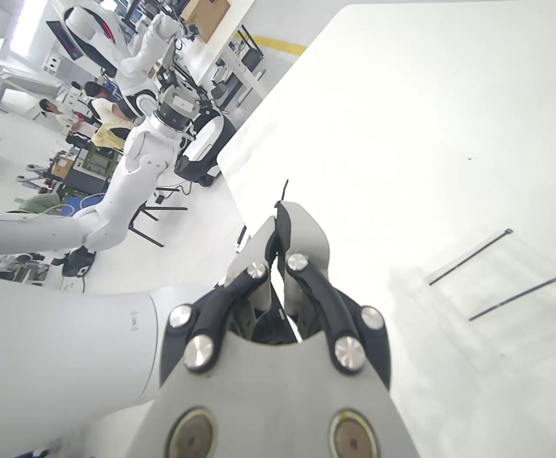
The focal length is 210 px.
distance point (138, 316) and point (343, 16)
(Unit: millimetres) 889
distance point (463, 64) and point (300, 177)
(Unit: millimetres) 313
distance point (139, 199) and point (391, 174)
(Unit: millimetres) 597
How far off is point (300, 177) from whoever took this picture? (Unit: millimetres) 433
